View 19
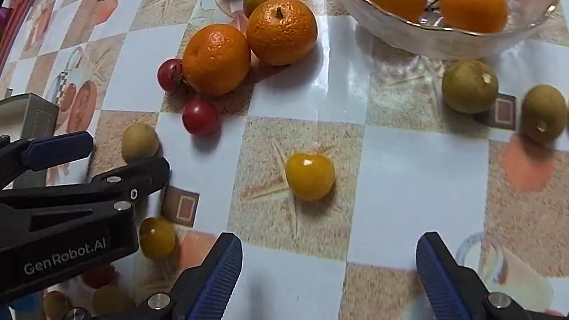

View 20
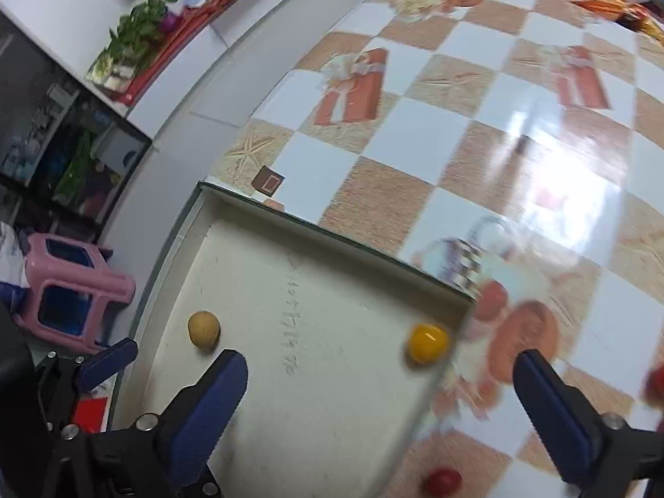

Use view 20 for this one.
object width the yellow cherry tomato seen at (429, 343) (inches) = 0.8
